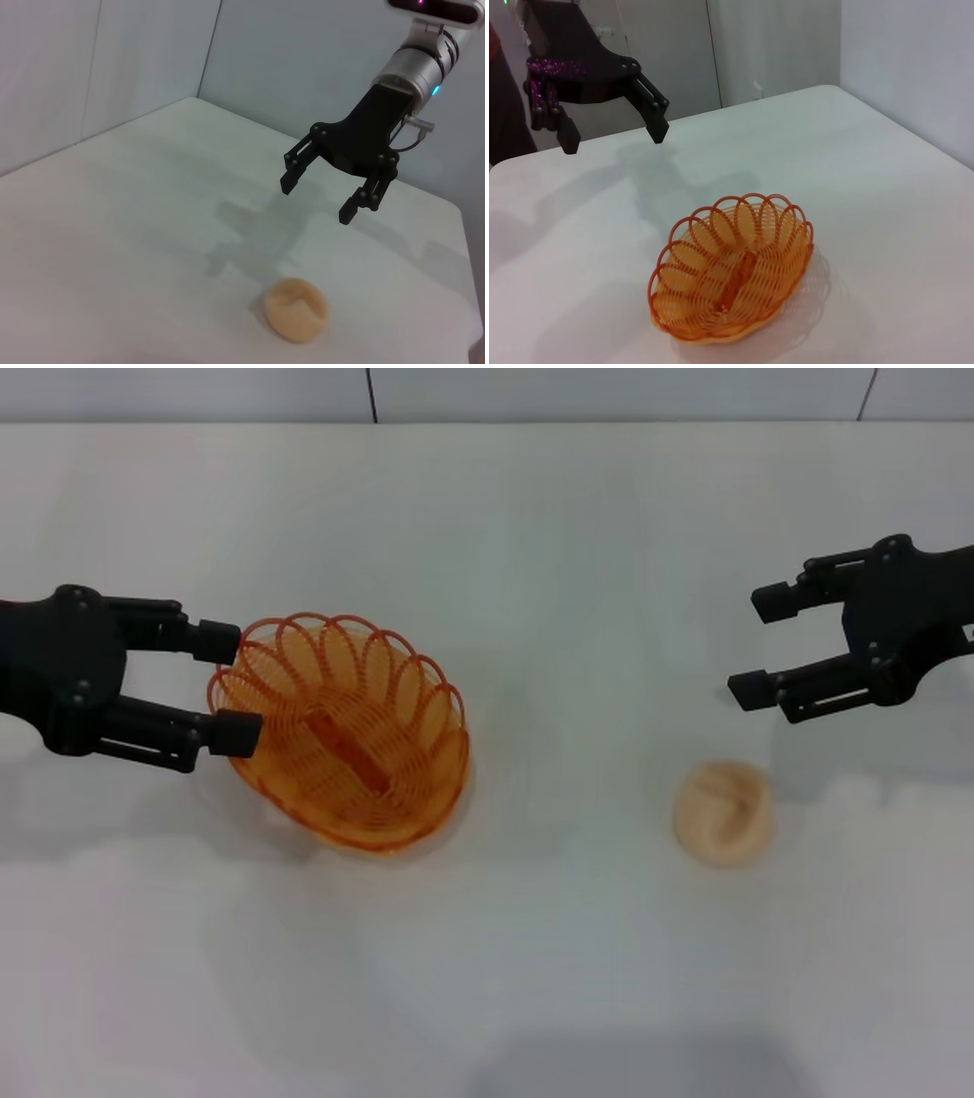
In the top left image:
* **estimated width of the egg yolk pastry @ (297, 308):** 0.070 m
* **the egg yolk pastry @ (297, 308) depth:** 0.477 m
